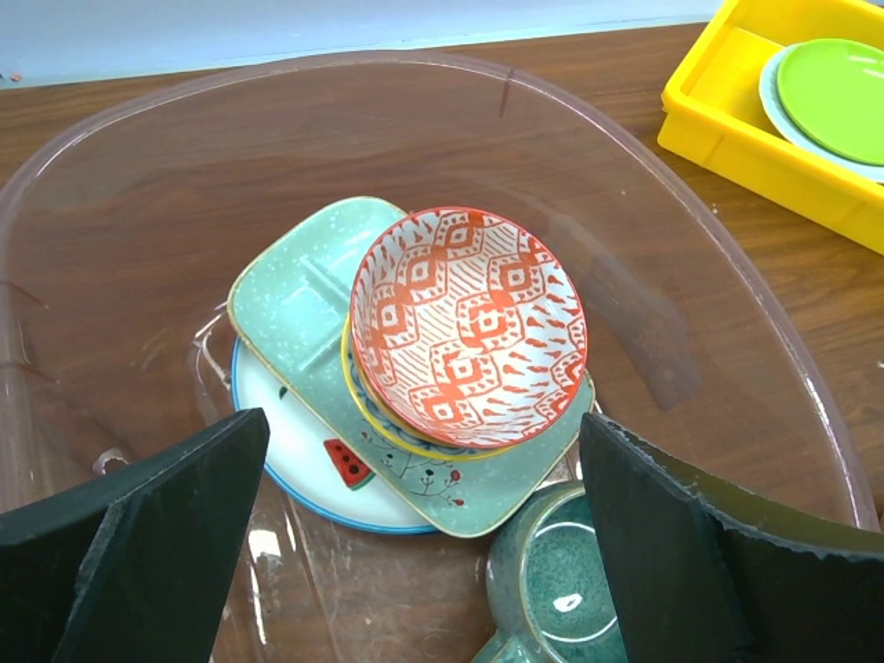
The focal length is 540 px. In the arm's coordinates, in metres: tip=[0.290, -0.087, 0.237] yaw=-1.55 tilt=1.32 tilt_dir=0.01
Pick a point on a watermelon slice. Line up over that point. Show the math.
Watermelon slice: pixel (351, 468)
Spot straight below the gripper: (423, 517)
Offset right in the image ≈ -0.041 m
Offset up in the image ≈ 0.028 m
Image right, in the arm's axes = (cos(yaw), sin(yaw)) = (cos(-1.55), sin(-1.55)) = (0.021, -1.000)
Image up, in the arm's axes = (-sin(yaw), cos(yaw)) = (1.000, 0.021)
Move = offset right × image right + offset up × image up = -0.041 × (0.021, -1.000) + 0.028 × (1.000, 0.021) = (0.027, 0.042) m
New position = tip + move = (0.290, -0.087) + (0.027, 0.042) = (0.317, -0.045) m
Length of the move = √(0.027² + 0.042²) = 0.050 m
Lined up before moving (within 0.02 m)? 0.050 ≥ 0.02, so no
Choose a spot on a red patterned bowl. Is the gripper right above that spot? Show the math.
Red patterned bowl: pixel (467, 318)
Spot straight below the gripper: (423, 517)
Offset right in the image ≈ 0.022 m
Offset up in the image ≈ 0.100 m
Image right, in the arm's axes = (cos(yaw), sin(yaw)) = (cos(-1.55), sin(-1.55)) = (0.021, -1.000)
Image up, in the arm's axes = (-sin(yaw), cos(yaw)) = (1.000, 0.021)
Move = offset right × image right + offset up × image up = 0.022 × (0.021, -1.000) + 0.100 × (1.000, 0.021) = (0.100, -0.020) m
New position = tip + move = (0.290, -0.087) + (0.100, -0.020) = (0.390, -0.107) m
Length of the move = √(0.100² + (-0.020)²) = 0.102 m
Lined up (within 0.02 m)? 0.102 ≥ 0.02, so no
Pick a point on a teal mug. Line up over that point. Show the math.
Teal mug: pixel (550, 601)
Spot straight below the gripper: (423, 517)
Offset right in the image ≈ 0.077 m
Offset up in the image ≈ -0.040 m
Image right, in the arm's axes = (cos(yaw), sin(yaw)) = (cos(-1.55), sin(-1.55)) = (0.021, -1.000)
Image up, in the arm's axes = (-sin(yaw), cos(yaw)) = (1.000, 0.021)
Move = offset right × image right + offset up × image up = 0.077 × (0.021, -1.000) + (-0.040) × (1.000, 0.021) = (-0.038, -0.078) m
New position = tip + move = (0.290, -0.087) + (-0.038, -0.078) = (0.252, -0.165) m
Length of the move = √((-0.038)² + (-0.078)²) = 0.087 m
Lined up before moving (within 0.02 m)? 0.087 ≥ 0.02, so no
